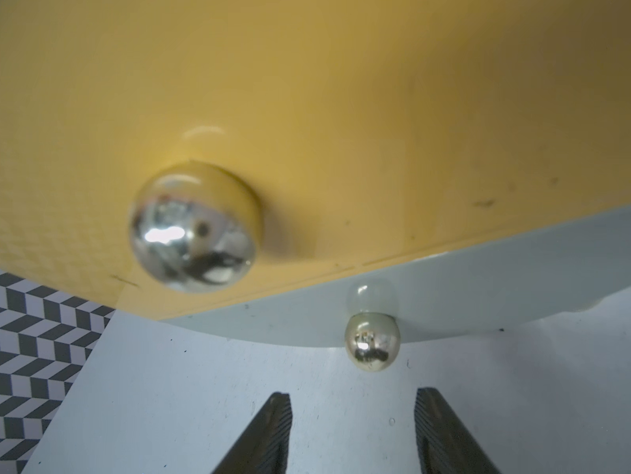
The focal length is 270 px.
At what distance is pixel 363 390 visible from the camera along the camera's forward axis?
0.147 meters

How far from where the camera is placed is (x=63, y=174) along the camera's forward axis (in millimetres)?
53

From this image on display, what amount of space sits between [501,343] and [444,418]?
75 millimetres

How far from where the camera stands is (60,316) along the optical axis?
427mm

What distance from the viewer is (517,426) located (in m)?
0.106

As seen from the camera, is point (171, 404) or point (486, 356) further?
point (171, 404)

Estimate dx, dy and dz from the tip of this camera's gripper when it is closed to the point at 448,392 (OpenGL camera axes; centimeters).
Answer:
(5.6, -1.8, -3.3)

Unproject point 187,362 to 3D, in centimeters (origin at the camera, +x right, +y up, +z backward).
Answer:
(-11.8, -11.0, -24.9)

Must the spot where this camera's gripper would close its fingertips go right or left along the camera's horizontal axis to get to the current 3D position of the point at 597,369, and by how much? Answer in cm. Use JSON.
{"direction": "right", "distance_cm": 10.6}

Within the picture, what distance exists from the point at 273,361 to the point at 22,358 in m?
0.447

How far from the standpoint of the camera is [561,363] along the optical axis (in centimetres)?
10.8

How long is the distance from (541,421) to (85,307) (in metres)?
0.583

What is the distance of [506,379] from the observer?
11.5cm

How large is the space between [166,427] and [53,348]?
33.2 centimetres

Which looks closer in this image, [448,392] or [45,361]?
[448,392]

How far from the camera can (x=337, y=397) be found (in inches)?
6.01

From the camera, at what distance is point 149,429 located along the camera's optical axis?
23.9cm

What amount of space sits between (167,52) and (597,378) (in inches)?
6.64

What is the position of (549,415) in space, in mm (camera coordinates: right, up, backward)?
(97, -69, -102)

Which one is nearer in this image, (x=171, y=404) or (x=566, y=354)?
(x=566, y=354)

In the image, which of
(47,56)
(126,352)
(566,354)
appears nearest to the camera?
(47,56)

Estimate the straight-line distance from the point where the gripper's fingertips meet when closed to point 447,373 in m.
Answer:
0.069

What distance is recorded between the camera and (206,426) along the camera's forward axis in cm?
19.9

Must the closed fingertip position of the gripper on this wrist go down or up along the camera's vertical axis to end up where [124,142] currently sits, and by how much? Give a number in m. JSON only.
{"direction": "up", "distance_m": 0.069}

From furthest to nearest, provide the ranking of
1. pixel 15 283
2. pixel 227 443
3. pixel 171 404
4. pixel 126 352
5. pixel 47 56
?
pixel 15 283
pixel 126 352
pixel 171 404
pixel 227 443
pixel 47 56

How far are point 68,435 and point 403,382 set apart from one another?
427 millimetres

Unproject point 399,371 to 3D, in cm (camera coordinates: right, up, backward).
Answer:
(4.7, -6.9, -14.1)
